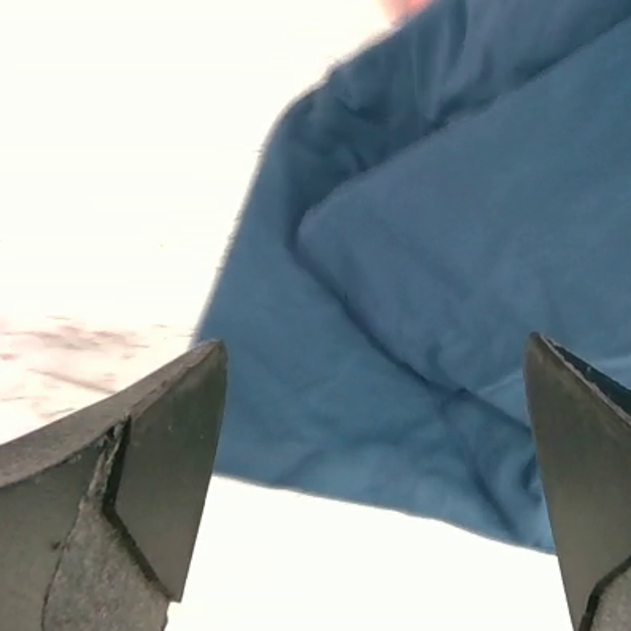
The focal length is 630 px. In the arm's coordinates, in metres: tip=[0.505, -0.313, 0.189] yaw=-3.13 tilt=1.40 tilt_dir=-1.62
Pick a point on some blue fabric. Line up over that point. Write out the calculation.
Blue fabric: at (612, 153)
Spot straight below the gripper: (254, 483)
Gap right in the image ≈ 0.102 m
Gap up in the image ≈ 0.102 m
Image right, in the arm's axes = (cos(yaw), sin(yaw)) = (cos(-3.13), sin(-3.13)) = (-1.000, -0.012)
Image up, in the arm's axes = (-sin(yaw), cos(yaw)) = (0.012, -1.000)
Move = gap right × image right + gap up × image up = 0.102 × (-1.000, -0.012) + 0.102 × (0.012, -1.000) = (-0.101, -0.103) m
New position = tip + move = (0.505, -0.313) + (-0.101, -0.103) = (0.404, -0.416) m
Length of the move = √((-0.101)² + (-0.103)²) = 0.144 m
Lined up before moving (within 0.02 m)? 0.144 ≥ 0.02, so no
